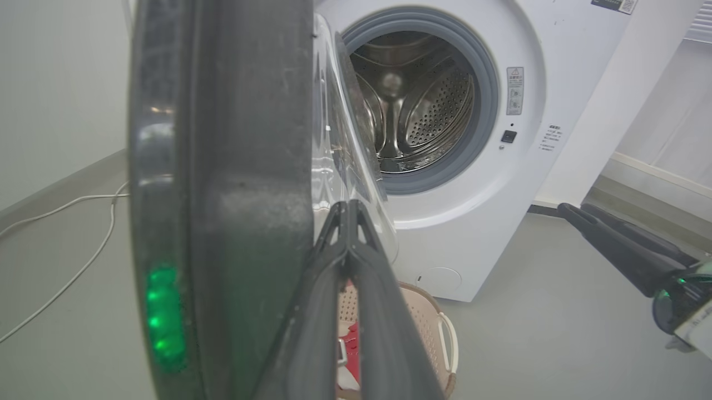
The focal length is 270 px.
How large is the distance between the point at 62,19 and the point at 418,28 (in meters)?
1.058

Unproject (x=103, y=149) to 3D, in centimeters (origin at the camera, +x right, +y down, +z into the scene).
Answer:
(-97.3, -17.1, 102.7)

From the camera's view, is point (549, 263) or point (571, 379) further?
point (549, 263)

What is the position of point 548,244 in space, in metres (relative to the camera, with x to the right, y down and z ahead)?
(0.775, 0.207, 1.072)

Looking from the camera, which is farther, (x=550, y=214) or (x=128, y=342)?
(x=550, y=214)

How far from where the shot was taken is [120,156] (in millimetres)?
1125

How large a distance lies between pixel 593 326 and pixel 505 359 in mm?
346

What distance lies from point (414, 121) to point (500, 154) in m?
0.401

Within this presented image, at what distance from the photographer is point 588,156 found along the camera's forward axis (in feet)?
3.676

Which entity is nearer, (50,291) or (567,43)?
(567,43)

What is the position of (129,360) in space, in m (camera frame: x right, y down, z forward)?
(-0.458, 0.342, 0.534)

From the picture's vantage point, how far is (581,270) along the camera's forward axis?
969 millimetres

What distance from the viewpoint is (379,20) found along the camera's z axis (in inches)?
17.42

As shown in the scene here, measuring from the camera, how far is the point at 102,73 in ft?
3.079

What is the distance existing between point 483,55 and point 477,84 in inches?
2.06

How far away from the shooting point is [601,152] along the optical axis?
1.108m

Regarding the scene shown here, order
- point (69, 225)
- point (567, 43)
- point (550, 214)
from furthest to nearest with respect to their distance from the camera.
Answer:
point (550, 214) → point (69, 225) → point (567, 43)

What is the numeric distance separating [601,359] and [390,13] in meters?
0.970

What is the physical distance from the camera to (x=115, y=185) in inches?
39.80

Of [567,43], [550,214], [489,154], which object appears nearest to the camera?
[567,43]

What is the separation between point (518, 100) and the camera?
479mm

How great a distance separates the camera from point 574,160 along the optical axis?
113.4 cm

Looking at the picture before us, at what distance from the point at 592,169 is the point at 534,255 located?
0.515m
